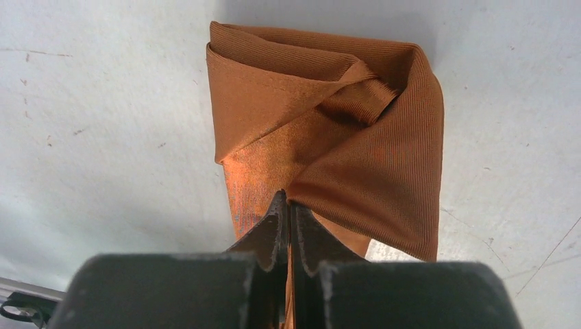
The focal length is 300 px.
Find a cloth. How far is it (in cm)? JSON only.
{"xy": [327, 103], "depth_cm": 13.5}
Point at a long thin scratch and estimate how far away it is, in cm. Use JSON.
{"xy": [529, 282], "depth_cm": 18.8}
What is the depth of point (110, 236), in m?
0.262
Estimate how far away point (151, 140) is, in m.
0.181
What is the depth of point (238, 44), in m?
0.125
